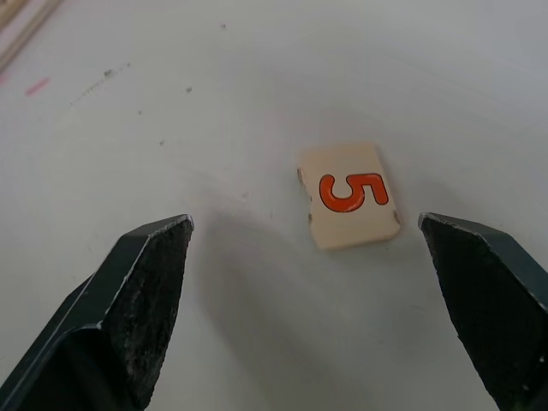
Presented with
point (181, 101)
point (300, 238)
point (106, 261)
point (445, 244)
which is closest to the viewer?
point (106, 261)

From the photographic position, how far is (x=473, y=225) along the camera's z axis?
0.267ft

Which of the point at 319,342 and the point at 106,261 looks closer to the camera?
the point at 106,261

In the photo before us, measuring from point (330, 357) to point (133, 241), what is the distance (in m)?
0.062

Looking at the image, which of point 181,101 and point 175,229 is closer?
point 175,229

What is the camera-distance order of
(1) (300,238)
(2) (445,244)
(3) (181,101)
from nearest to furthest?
(2) (445,244) → (1) (300,238) → (3) (181,101)

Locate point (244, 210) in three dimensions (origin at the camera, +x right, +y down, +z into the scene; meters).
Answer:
(-0.009, 0.002, 0.115)

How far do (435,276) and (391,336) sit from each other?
0.022 m

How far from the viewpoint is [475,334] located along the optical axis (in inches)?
2.88

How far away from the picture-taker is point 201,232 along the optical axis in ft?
0.371

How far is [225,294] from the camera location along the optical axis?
0.340 feet

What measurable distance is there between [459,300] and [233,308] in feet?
0.202

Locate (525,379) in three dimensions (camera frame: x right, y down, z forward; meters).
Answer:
(0.047, 0.032, 0.060)

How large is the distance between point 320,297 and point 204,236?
0.043m

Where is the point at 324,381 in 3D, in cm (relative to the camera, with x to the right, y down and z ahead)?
(1.5, 4.9, 9.1)

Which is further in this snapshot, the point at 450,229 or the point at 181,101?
the point at 181,101

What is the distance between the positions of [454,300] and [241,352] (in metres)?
0.059

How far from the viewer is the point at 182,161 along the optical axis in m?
0.125

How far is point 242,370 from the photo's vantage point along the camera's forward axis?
3.69 inches

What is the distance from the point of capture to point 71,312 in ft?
0.187

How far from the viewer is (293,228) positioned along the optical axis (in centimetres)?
11.1

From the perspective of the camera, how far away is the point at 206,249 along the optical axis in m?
0.110

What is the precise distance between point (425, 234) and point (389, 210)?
1.3cm
